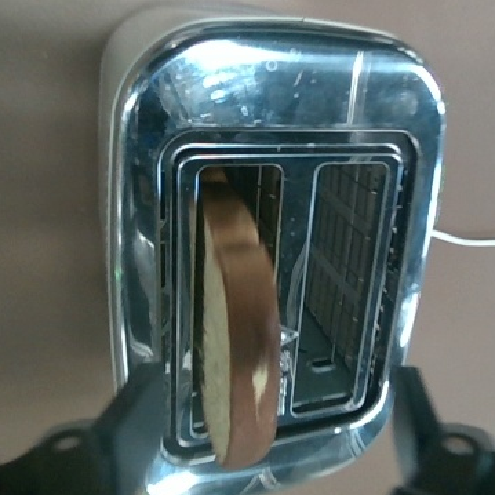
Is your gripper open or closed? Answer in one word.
Open

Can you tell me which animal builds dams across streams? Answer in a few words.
The beaver

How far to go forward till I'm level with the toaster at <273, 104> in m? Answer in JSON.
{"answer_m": 0.066}

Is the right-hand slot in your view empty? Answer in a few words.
Yes, it's empty.

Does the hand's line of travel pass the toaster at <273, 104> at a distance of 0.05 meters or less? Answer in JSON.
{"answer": false}

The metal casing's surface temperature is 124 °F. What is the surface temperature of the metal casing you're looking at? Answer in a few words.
124 °F

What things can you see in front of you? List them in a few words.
A toaster, a slice of bread, a white cord

